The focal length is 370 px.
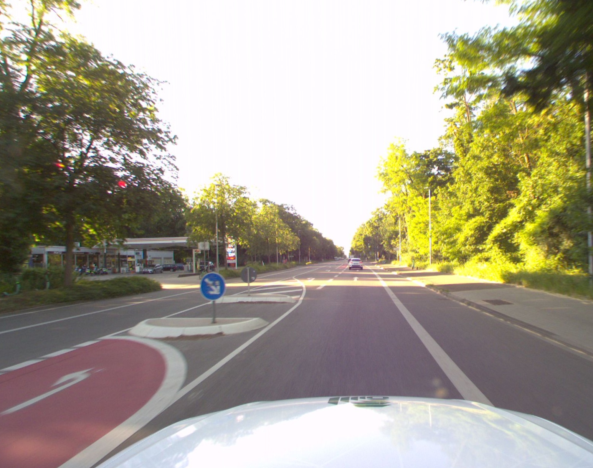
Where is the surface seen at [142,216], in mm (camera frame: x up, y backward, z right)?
(846, -21433, -7927)

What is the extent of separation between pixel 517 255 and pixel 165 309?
17961mm

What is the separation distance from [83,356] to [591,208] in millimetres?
12966

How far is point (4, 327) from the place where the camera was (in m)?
10.9

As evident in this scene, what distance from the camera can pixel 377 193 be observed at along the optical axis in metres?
71.1

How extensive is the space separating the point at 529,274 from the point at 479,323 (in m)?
8.45

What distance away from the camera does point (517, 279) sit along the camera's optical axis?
49.2 feet

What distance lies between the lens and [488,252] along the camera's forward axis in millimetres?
24725

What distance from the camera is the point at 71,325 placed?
10529mm

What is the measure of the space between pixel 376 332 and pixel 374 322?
3.72 feet

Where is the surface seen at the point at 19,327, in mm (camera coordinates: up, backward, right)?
(-2386, -10530, -6860)

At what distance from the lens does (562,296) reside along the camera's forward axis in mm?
10505

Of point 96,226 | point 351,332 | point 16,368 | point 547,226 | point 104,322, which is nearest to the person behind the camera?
point 16,368

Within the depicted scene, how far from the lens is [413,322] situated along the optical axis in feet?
27.5

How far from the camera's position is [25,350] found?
7357 mm

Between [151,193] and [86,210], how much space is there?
259 cm

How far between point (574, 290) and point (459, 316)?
5013mm

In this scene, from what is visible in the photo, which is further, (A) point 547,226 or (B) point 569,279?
(A) point 547,226

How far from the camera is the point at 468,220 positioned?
29.0 m

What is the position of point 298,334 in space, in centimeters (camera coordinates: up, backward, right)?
(-201, -749, 8)

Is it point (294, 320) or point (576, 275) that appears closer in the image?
point (294, 320)

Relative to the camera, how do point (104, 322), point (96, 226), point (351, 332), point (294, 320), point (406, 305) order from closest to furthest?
point (351, 332) → point (294, 320) → point (104, 322) → point (406, 305) → point (96, 226)

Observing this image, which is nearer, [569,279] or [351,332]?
[351,332]
